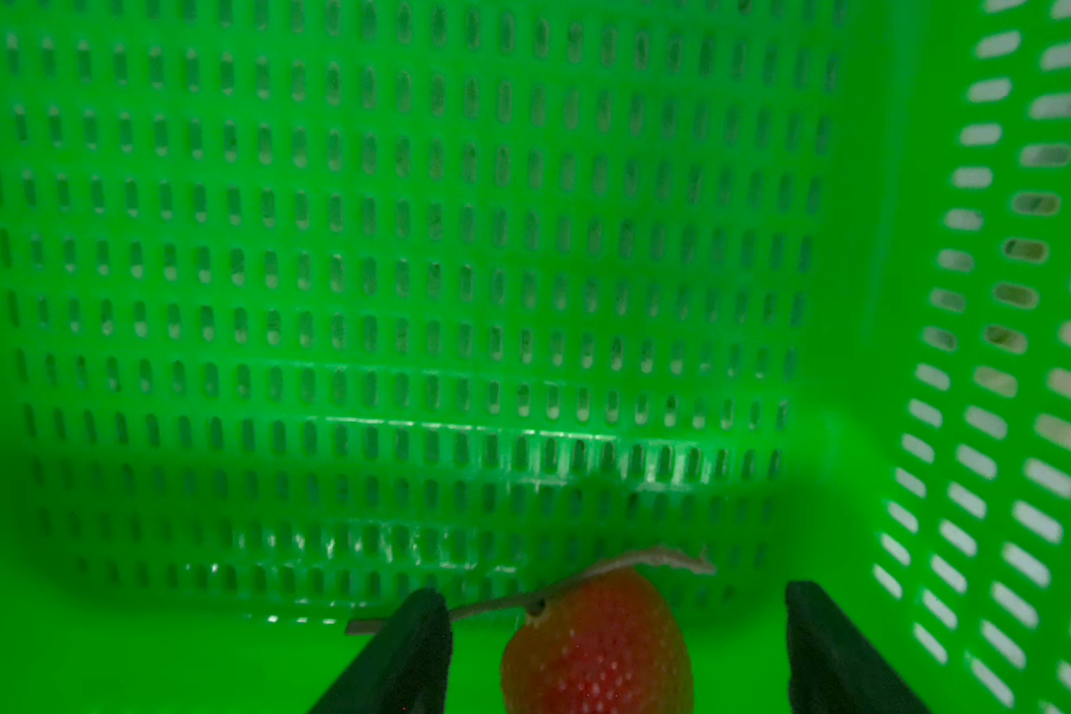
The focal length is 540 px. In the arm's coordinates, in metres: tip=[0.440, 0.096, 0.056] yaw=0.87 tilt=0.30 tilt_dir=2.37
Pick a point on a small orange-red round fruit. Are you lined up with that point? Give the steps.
Small orange-red round fruit: pixel (596, 658)
Going straight down, the gripper lands at: (601, 499)
Gap right in the image ≈ -0.002 m
Gap up in the image ≈ -0.018 m
Image right, in the arm's axes = (cos(yaw), sin(yaw)) = (cos(0.87), sin(0.87)) = (0.645, 0.764)
Image up, in the arm's axes = (-sin(yaw), cos(yaw)) = (-0.764, 0.645)
Move = gap right × image right + gap up × image up = -0.002 × (0.645, 0.764) + (-0.018) × (-0.764, 0.645) = (0.012, -0.013) m
New position = tip + move = (0.440, 0.096) + (0.012, -0.013) = (0.452, 0.083) m
Length of the move = √(0.012² + (-0.013)²) = 0.018 m
Lined up (within 0.02 m)? 0.018 < 0.02, so yes
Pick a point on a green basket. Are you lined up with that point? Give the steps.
Green basket: pixel (457, 218)
Going straight down, the gripper lands at: (601, 499)
Gap right in the image ≈ -0.031 m
Gap up in the image ≈ 0.064 m
Image right, in the arm's axes = (cos(yaw), sin(yaw)) = (cos(0.87), sin(0.87)) = (0.645, 0.764)
Image up, in the arm's axes = (-sin(yaw), cos(yaw)) = (-0.764, 0.645)
Move = gap right × image right + gap up × image up = -0.031 × (0.645, 0.764) + 0.064 × (-0.764, 0.645) = (-0.069, 0.018) m
New position = tip + move = (0.440, 0.096) + (-0.069, 0.018) = (0.371, 0.114) m
Length of the move = √((-0.069)² + 0.018²) = 0.071 m
Lined up (within 0.02 m)? 0.071 ≥ 0.02, so no
